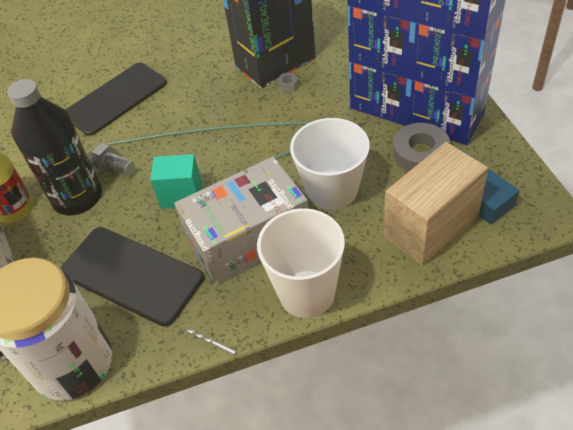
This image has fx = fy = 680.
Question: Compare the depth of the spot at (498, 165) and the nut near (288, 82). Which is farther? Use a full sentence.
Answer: Of the pair the spot at (498, 165) and the nut near (288, 82), the one farther out is the nut near (288, 82).

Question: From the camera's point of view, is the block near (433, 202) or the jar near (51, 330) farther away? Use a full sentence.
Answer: Comparing how far the jar near (51, 330) and the block near (433, 202) are from the camera, the farther is the block.

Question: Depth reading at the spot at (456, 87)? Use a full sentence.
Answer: The z-distance from the camera to the spot at (456, 87) is 78.4 cm.

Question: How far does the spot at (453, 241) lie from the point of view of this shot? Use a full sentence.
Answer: The camera is separated from the spot at (453, 241) by 75.6 cm.

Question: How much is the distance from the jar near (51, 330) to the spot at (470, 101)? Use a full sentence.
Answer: A straight line from the jar near (51, 330) to the spot at (470, 101) would be 51.7 cm long.

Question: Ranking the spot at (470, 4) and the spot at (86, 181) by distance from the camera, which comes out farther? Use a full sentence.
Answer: Depth comparison of the spot at (470, 4) and the spot at (86, 181): the farther is the spot at (86, 181).

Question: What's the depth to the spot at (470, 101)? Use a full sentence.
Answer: The spot at (470, 101) appears at a camera distance of 78.8 cm.

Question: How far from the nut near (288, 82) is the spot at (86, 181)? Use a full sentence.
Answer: Going straight from the spot at (86, 181) to the nut near (288, 82) covers 31.3 cm.

